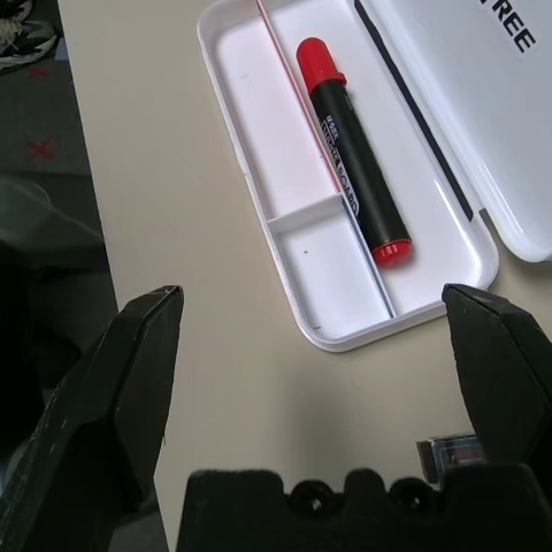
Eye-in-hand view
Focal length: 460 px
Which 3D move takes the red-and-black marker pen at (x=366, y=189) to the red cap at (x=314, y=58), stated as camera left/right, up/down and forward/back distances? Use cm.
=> left: 2 cm, up: 7 cm and forward: 3 cm
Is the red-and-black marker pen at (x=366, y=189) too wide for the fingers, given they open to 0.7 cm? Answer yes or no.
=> yes
